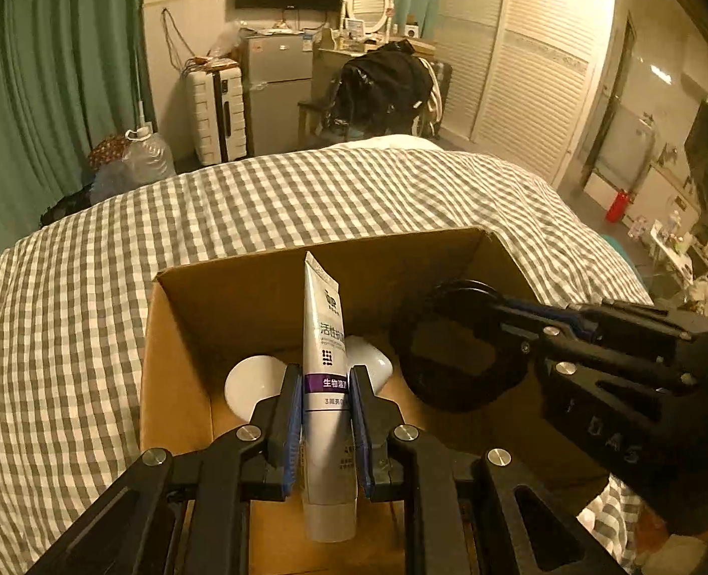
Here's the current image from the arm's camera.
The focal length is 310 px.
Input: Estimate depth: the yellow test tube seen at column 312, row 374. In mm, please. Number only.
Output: yellow test tube not visible
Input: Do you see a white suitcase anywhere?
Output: yes
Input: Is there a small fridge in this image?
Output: yes
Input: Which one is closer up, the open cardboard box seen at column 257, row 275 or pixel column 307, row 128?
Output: open cardboard box seen at column 257, row 275
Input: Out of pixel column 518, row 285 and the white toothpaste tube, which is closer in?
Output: white toothpaste tube
